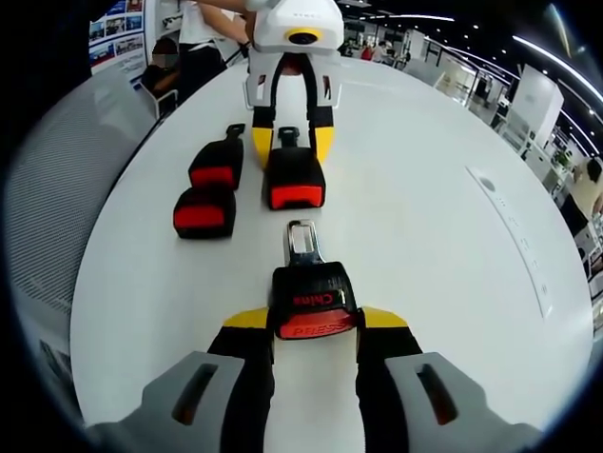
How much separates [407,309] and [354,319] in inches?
2.15

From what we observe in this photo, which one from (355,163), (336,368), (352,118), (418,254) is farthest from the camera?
(352,118)

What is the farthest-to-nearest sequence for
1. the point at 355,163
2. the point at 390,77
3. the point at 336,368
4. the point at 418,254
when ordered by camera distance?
the point at 390,77, the point at 355,163, the point at 418,254, the point at 336,368

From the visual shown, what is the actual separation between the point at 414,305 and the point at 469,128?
66.9 centimetres

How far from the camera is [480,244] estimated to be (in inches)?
6.70

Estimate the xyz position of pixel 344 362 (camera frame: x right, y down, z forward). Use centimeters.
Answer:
(2.8, 8.9, 10.9)

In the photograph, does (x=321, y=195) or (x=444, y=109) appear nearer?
(x=321, y=195)

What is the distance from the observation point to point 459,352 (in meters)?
0.103

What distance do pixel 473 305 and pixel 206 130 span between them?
1.405ft

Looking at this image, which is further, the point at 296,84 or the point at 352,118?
the point at 296,84

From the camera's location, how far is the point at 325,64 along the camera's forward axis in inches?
6.28

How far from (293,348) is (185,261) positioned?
4.31 inches

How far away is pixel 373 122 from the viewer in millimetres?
326

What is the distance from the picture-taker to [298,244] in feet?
0.506

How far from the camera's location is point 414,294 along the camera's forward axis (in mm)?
138

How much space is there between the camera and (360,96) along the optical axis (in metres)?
0.423

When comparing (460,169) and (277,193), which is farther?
(460,169)

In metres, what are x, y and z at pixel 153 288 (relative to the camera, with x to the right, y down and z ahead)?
(-0.124, 0.052, 0.130)

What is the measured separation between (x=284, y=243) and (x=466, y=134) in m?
0.589

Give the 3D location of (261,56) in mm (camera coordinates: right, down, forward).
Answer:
(-42, -167, 144)

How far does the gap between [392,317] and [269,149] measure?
186 millimetres

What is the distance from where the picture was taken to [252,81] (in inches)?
6.25

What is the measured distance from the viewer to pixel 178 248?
154 mm
